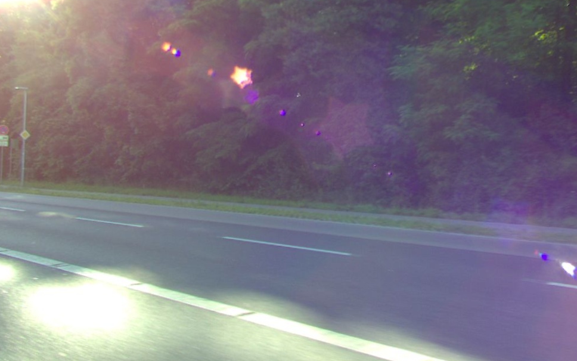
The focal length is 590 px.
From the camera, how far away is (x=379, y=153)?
19.9 meters

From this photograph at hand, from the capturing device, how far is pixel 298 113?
73.2 ft

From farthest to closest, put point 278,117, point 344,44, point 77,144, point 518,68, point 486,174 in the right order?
point 77,144 → point 278,117 → point 344,44 → point 518,68 → point 486,174

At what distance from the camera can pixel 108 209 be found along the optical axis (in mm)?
18064

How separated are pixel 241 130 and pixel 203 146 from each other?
1870 mm

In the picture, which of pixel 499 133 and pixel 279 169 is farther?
pixel 279 169

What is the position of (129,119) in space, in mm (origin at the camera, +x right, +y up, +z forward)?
(-6509, 2506, 25389)

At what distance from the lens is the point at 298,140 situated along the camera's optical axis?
24.4 meters

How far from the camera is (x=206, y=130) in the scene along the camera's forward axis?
2489 centimetres

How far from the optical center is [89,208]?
60.5ft

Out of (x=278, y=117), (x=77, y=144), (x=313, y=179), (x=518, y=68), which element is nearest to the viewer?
(x=518, y=68)

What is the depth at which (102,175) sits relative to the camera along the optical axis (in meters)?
33.8

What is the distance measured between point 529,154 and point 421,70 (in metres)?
3.90

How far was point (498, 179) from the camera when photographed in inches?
614

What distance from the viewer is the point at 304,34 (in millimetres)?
19044

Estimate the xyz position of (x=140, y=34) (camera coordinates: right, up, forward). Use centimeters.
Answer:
(-700, 684, 2913)

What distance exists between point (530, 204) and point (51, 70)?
33986 millimetres

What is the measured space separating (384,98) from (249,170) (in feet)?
23.5

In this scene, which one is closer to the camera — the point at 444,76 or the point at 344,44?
the point at 444,76

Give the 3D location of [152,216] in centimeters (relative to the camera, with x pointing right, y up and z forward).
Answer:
(-340, -87, 1564)

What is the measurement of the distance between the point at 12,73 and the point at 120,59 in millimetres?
20259

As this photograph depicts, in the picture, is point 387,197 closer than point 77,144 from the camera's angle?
Yes

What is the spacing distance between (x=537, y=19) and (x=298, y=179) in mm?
10807
